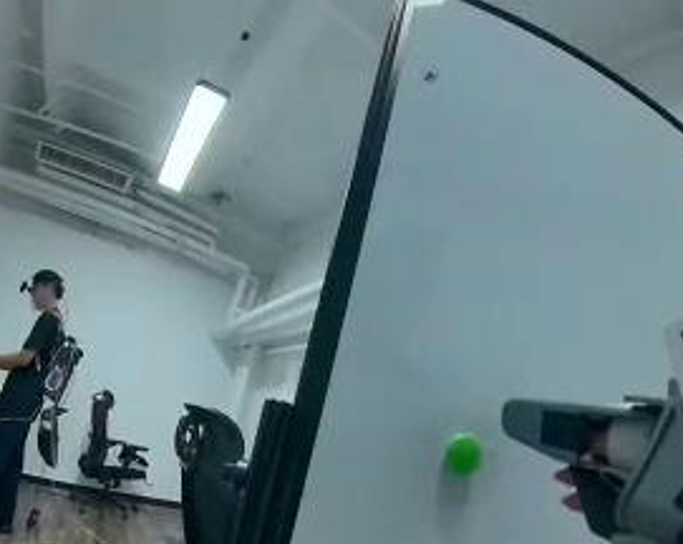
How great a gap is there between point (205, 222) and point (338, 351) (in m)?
3.881

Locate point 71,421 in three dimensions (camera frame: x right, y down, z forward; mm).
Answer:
(-2584, 1290, 2897)

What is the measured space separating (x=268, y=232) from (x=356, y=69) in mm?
2069

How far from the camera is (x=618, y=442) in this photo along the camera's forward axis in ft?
0.483

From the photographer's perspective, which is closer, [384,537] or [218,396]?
[384,537]

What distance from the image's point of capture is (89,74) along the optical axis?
2.579 m

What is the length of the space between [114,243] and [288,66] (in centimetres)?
255.2

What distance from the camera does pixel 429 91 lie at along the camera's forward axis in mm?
387

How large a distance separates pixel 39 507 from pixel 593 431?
144.43 inches

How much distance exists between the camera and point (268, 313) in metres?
3.403

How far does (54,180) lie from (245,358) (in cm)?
266.2

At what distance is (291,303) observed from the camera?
3.192 metres

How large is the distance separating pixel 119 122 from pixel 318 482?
3.631m

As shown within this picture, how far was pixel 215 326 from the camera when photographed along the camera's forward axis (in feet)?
13.367

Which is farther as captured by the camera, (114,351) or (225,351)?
(225,351)

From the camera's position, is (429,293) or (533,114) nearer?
(429,293)

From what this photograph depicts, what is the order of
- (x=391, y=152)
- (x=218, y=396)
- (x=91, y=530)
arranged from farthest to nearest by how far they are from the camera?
(x=218, y=396) → (x=91, y=530) → (x=391, y=152)

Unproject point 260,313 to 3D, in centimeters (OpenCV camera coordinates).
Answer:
(-73.9, 36.6, 345.3)

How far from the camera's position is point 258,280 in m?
4.222

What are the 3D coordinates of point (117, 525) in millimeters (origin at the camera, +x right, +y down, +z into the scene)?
(-1935, 2060, 2401)

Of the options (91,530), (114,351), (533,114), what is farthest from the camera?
(114,351)

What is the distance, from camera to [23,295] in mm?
2997

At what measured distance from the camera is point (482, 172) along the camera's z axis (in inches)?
14.17
